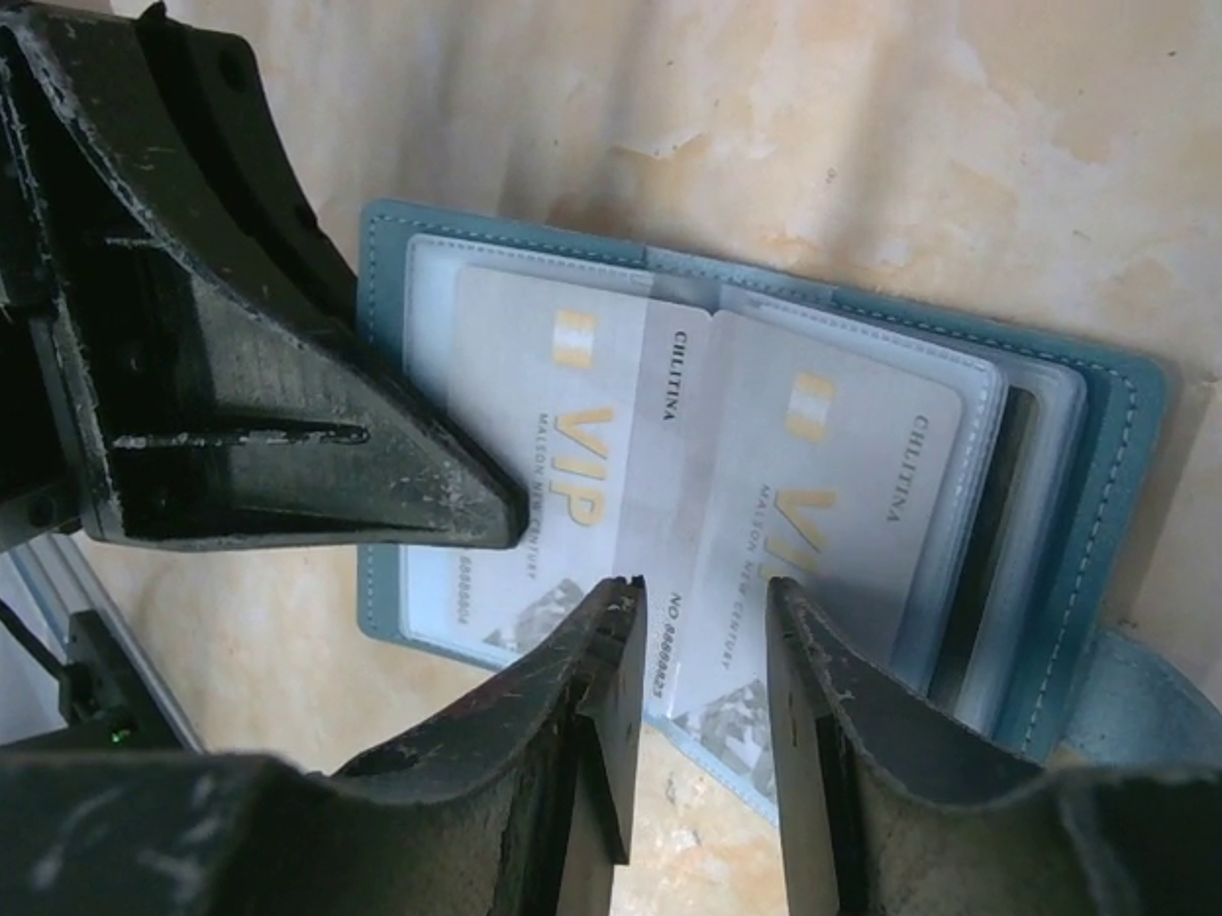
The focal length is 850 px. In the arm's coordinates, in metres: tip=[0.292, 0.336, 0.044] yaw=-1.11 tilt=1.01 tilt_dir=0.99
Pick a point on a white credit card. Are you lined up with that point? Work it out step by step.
White credit card: pixel (840, 426)
Where the gripper would land, going straight down: (741, 583)
Offset right in the image ≈ 0.023 m
Offset up in the image ≈ 0.029 m
Image right, in the arm's axes = (cos(yaw), sin(yaw)) = (cos(-1.11), sin(-1.11)) = (0.445, -0.896)
Image up, in the arm's axes = (-sin(yaw), cos(yaw)) = (0.896, 0.445)
Move = offset right · image right + offset up · image up = 0.023 · (0.445, -0.896) + 0.029 · (0.896, 0.445) = (0.036, -0.008) m
Goal = tip + move = (0.292, 0.336) + (0.036, -0.008) = (0.328, 0.328) m
Length of the move = √(0.036² + (-0.008)²) = 0.037 m
Lined up (within 0.02 m)? 0.037 ≥ 0.02, so no
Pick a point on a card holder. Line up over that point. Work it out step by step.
Card holder: pixel (1077, 665)
Where the gripper would land, going straight down: (741, 583)
Offset right in the image ≈ 0.059 m
Offset up in the image ≈ -0.008 m
Image right, in the arm's axes = (cos(yaw), sin(yaw)) = (cos(-1.11), sin(-1.11)) = (0.445, -0.896)
Image up, in the arm's axes = (-sin(yaw), cos(yaw)) = (0.896, 0.445)
Move = offset right · image right + offset up · image up = 0.059 · (0.445, -0.896) + (-0.008) · (0.896, 0.445) = (0.019, -0.056) m
Goal = tip + move = (0.292, 0.336) + (0.019, -0.056) = (0.311, 0.280) m
Length of the move = √(0.019² + (-0.056)²) = 0.059 m
Lined up already (within 0.02 m)? 0.059 ≥ 0.02, so no
